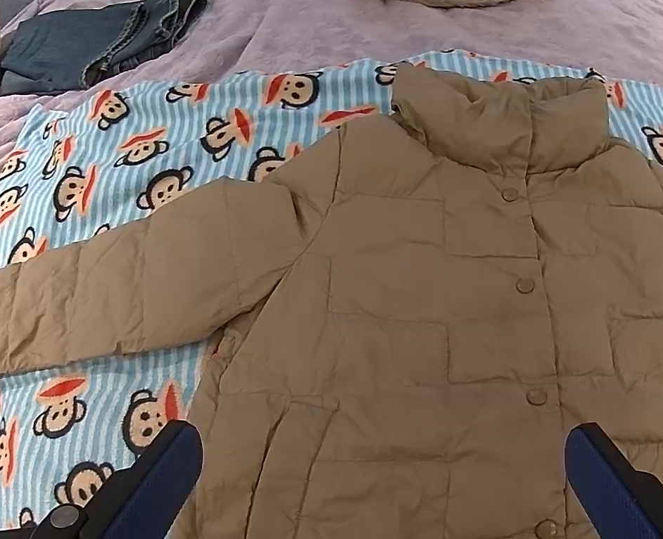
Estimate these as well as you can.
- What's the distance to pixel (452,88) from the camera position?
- 0.550 m.
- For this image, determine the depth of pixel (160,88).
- 0.714 m.
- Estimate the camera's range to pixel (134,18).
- 0.816 m.
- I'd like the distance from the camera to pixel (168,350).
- 0.485 m.
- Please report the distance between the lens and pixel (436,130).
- 0.540 m.
